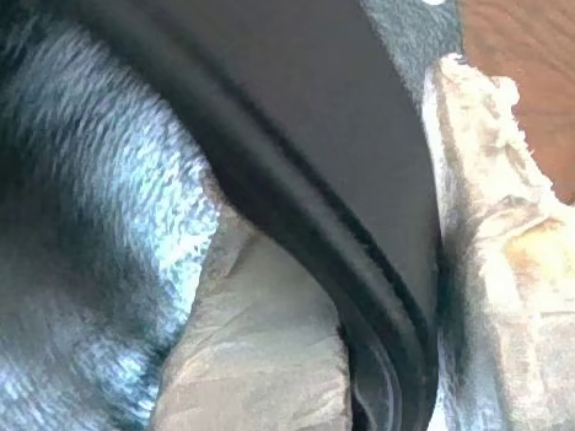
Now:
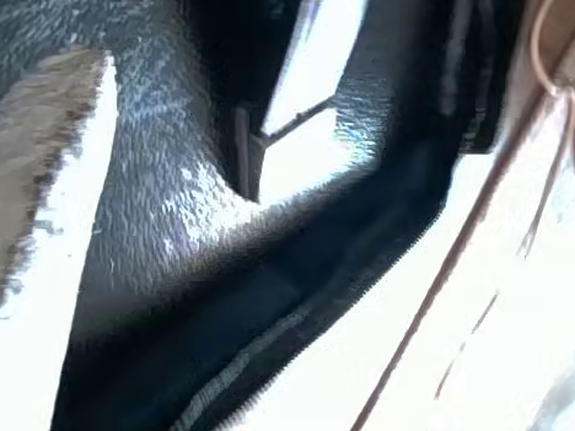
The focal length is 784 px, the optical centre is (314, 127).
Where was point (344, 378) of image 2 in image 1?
out of view
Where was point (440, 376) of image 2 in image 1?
out of view
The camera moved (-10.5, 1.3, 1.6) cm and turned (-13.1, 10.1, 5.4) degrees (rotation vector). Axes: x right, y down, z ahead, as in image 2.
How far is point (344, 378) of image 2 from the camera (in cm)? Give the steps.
In image 1: out of view, so can't triangulate
Depth ≈ 79.5 cm
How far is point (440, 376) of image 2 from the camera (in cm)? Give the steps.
In image 1: out of view, so can't triangulate
Depth ≈ 94.8 cm
